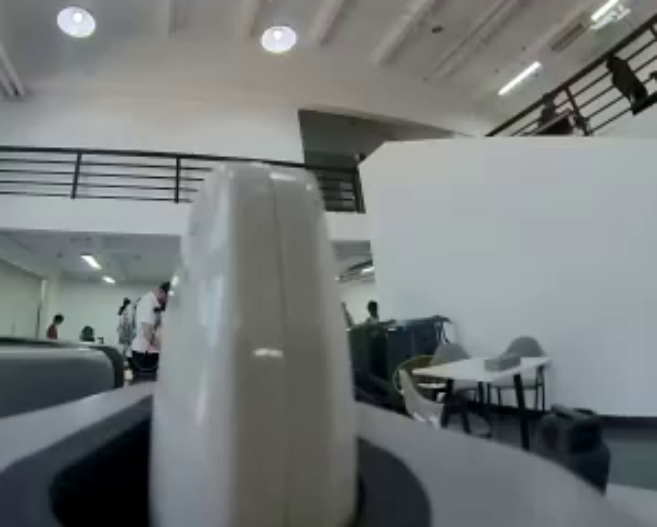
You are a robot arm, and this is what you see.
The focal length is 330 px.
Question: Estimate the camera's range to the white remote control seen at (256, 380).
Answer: 6.5 cm.

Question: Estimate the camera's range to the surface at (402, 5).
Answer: 473.6 cm.

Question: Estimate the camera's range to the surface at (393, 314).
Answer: 505.1 cm.

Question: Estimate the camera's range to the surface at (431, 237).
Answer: 454.4 cm.

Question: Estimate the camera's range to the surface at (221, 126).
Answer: 493.4 cm.

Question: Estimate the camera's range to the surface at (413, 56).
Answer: 585.3 cm.

